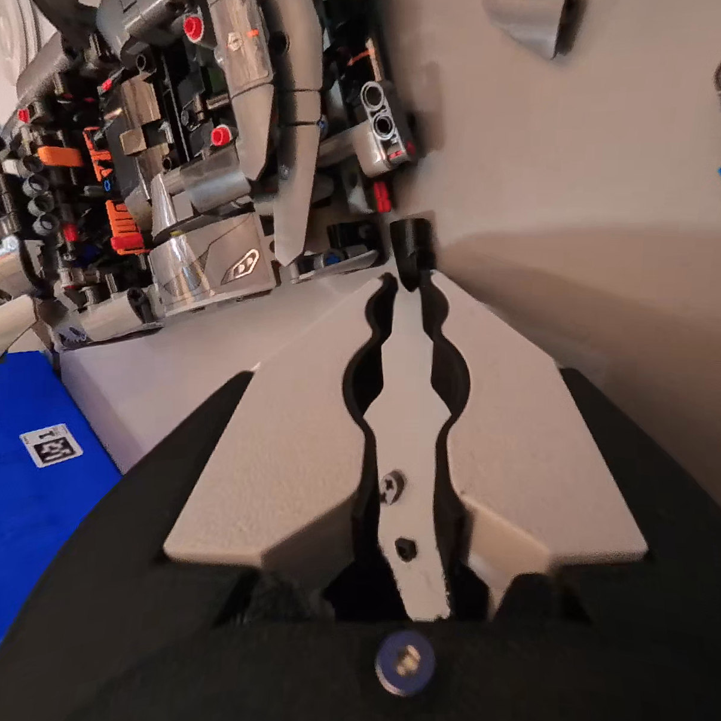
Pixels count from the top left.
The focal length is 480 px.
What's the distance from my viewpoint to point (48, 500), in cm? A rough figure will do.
37 centimeters
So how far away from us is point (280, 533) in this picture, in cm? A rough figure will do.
7 centimeters
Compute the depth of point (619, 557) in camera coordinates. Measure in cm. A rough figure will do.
6 centimeters
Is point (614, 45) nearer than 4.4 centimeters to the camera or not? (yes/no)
No
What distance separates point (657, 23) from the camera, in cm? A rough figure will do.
9 centimeters
